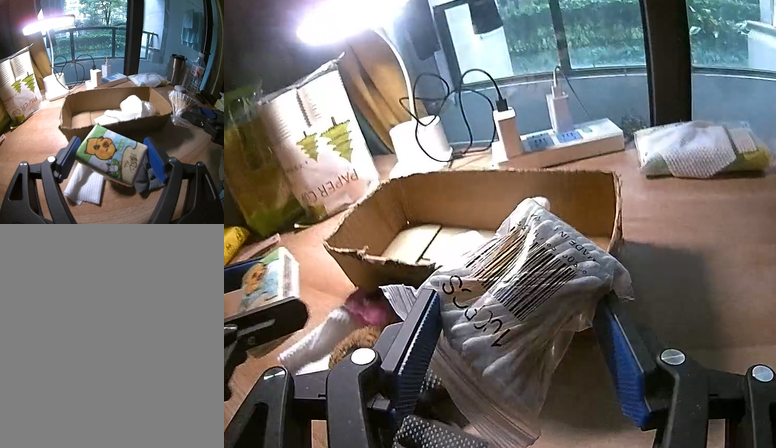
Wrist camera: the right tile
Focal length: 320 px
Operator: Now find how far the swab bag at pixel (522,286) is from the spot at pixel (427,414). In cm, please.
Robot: roughly 13.9 cm
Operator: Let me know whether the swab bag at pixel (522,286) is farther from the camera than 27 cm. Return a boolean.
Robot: false
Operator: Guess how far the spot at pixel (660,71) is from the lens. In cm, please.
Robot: roughly 42.4 cm
